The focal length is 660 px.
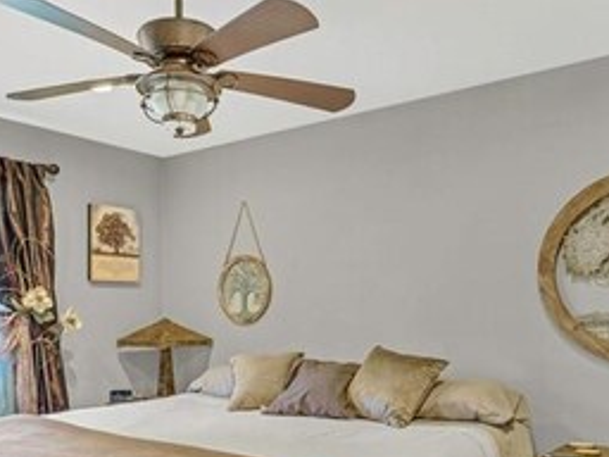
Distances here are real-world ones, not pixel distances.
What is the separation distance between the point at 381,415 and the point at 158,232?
2.66 m

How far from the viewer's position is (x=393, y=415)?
319 centimetres

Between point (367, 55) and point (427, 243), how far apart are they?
1.13 metres

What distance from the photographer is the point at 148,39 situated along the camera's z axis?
2.23m

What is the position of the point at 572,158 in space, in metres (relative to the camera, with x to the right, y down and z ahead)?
(1.34, -0.33, 3.40)

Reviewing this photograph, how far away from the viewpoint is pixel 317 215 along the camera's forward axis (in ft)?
14.3

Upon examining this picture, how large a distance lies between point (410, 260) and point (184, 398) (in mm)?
1670

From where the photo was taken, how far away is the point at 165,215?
17.2 feet

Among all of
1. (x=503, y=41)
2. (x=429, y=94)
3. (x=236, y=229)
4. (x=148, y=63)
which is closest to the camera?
(x=148, y=63)

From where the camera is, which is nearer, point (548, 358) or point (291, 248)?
point (548, 358)

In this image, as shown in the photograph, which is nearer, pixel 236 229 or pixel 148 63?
pixel 148 63

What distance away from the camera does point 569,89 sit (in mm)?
3458

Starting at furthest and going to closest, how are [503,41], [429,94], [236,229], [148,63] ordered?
[236,229], [429,94], [503,41], [148,63]

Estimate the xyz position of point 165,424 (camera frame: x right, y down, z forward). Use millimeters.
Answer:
(-701, 995, 3191)

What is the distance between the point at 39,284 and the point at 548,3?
326 centimetres

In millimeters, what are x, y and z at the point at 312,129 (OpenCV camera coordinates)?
(51, -622, 4450)

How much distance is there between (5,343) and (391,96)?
2.75m

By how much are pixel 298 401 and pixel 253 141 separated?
2.02m

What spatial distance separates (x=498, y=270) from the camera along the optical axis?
3.57 meters

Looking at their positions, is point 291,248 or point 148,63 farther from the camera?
point 291,248

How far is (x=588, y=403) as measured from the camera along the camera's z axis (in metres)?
3.21

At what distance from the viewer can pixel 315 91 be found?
2437 millimetres

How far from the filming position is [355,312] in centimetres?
409
